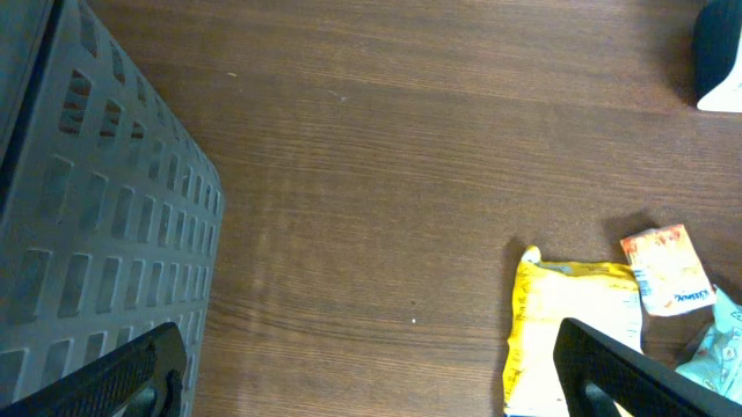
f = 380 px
**tcp to the grey slotted basket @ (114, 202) along the approach axis, how far
In metres, please. Digits only.**
0.101

**Is 0.3 m more than the distance from the fingertips to the pale green packet @ (712, 370)? Write 1 for yes and 0 for no.**
0

**Is the grey slotted basket right of the gripper or left of it?**
left

**What's the sideways correction so the jaws line up with the yellow packet @ (586, 291) in metres? Digits only. Positive means right.**
+0.197

**How far does the arm still need to advance before the fingertips are even with the yellow packet @ (586, 291) in metres? Digits only.**
0.206

